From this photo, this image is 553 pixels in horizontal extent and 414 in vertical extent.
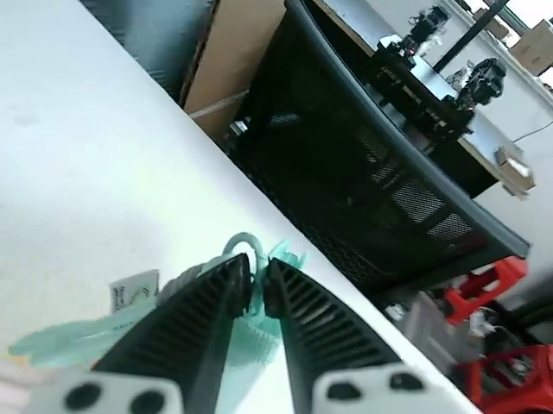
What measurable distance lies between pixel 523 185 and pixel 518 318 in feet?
4.02

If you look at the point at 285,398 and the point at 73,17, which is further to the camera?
the point at 73,17

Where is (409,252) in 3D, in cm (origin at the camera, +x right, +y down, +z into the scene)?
(21.6, 7.9, 68.5)

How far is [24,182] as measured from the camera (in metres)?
0.39

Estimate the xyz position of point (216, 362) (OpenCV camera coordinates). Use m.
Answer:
(-0.018, 0.040, 0.100)

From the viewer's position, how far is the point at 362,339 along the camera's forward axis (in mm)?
96

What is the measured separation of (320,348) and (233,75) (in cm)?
159.7

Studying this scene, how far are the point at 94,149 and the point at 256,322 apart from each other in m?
0.40

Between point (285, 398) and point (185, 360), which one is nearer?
point (185, 360)

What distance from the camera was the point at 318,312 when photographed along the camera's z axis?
106mm

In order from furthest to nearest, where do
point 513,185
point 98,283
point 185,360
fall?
point 513,185 > point 98,283 > point 185,360

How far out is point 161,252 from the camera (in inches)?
16.47

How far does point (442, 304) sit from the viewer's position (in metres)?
2.20

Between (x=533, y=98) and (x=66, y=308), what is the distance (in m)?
2.19

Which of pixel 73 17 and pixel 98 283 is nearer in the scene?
pixel 98 283

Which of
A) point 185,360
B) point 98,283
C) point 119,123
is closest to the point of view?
point 185,360

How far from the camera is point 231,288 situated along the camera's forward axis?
117mm

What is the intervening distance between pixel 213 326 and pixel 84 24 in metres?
0.64

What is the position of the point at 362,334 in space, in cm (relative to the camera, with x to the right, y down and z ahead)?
(1.9, 3.2, 9.8)

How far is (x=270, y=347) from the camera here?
145 mm

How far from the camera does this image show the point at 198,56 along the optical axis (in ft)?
4.24

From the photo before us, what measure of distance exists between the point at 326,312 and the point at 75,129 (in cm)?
45.2

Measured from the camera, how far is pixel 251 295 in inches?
5.34
